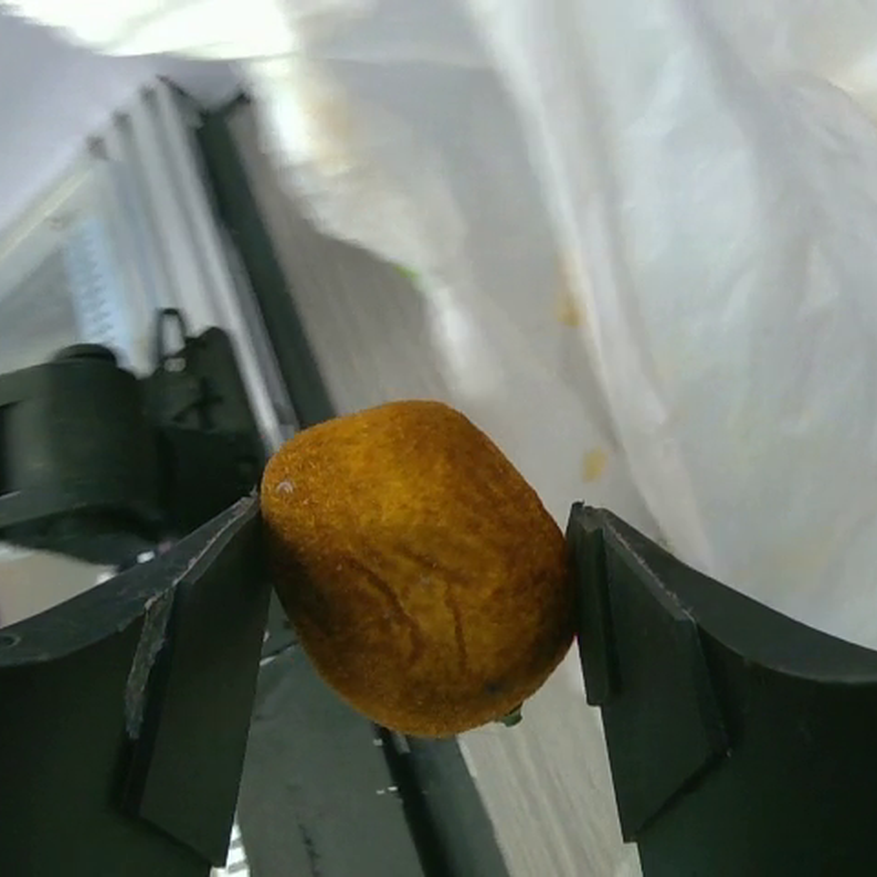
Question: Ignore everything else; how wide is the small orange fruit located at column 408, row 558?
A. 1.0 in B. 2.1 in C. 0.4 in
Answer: B

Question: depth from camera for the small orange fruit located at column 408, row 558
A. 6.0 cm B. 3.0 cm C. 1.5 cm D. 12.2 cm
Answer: D

